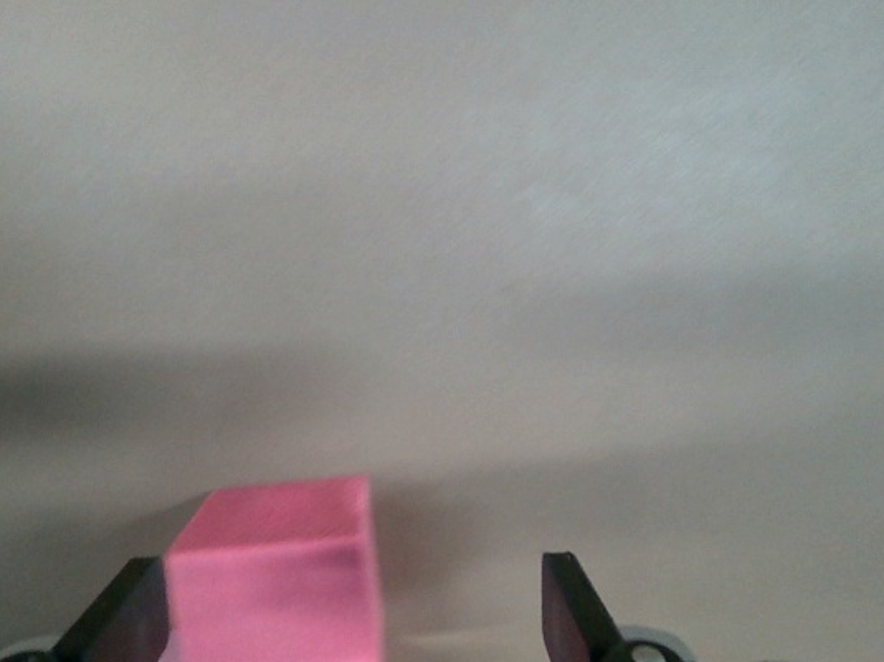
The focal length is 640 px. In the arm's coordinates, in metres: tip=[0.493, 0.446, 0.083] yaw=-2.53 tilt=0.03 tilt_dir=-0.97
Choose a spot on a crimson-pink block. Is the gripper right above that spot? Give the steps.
Crimson-pink block: at (280, 590)
Going straight down, the gripper lands at: (361, 519)
Error right in the image ≈ -0.023 m
Error up in the image ≈ -0.017 m
Image right, in the arm's axes = (cos(yaw), sin(yaw)) = (cos(-2.53), sin(-2.53)) = (-0.819, -0.574)
Image up, in the arm's axes = (-sin(yaw), cos(yaw)) = (0.574, -0.819)
Move = error right * image right + error up * image up = -0.023 * (-0.819, -0.574) + (-0.017) * (0.574, -0.819) = (0.009, 0.027) m
New position = tip + move = (0.493, 0.446) + (0.009, 0.027) = (0.502, 0.473) m
Length of the move = sqrt(0.009^2 + 0.027^2) = 0.028 m
Lined up (within 0.02 m)? 0.028 >= 0.02, so no
